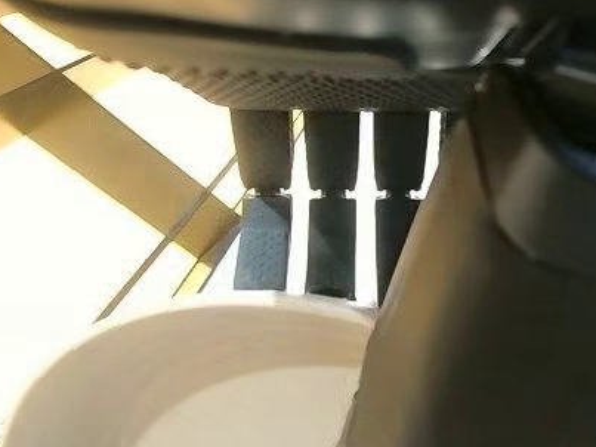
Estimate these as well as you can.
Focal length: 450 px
* **farthest of the point at <104, 392> and the point at <283, 46>:** The point at <104, 392>.
* **closer to camera (the point at <194, 58> vs the point at <442, 117>):** The point at <194, 58>.
* **viewer distance to the point at <386, 403>:** 7 cm.
* **the point at <79, 441> observed depth:** 14 cm.
